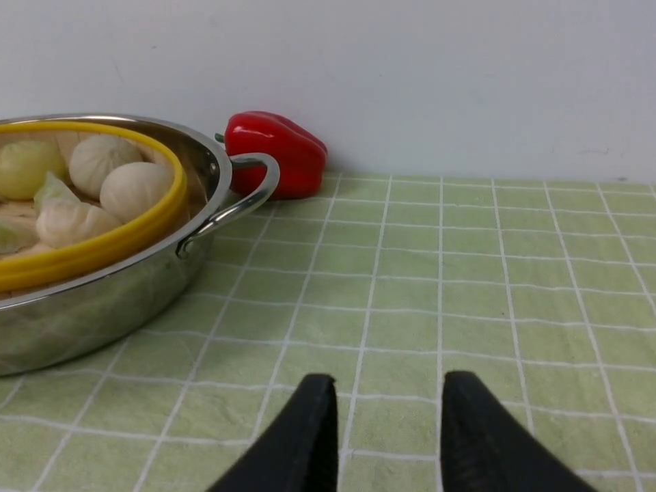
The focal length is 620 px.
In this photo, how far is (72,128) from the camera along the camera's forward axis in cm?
42.8

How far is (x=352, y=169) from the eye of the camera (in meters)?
0.53

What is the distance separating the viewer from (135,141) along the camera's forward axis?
415 mm

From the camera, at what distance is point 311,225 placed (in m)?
0.45

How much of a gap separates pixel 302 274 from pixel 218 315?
0.06 metres

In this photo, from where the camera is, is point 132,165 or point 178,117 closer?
point 132,165

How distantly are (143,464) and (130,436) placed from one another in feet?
0.06

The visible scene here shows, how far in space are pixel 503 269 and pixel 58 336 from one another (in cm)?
25.7

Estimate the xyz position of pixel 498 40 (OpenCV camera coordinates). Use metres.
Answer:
(0.126, -0.151, 0.454)

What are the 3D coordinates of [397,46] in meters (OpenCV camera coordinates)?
(0.053, -0.151, 0.469)

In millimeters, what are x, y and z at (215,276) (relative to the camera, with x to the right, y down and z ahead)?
(-71, 19, 398)

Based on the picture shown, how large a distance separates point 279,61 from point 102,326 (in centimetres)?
26.6

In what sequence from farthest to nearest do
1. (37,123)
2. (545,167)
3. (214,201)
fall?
1. (545,167)
2. (37,123)
3. (214,201)

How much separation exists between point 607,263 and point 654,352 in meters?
0.09

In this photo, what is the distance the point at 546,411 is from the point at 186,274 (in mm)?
201

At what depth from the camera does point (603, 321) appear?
341 mm

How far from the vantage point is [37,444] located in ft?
0.94

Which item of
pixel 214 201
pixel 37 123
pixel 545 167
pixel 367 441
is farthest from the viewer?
pixel 545 167

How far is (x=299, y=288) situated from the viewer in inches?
15.06

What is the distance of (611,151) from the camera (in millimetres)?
486

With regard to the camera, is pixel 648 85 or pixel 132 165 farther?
pixel 648 85

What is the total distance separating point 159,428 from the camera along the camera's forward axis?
0.29m
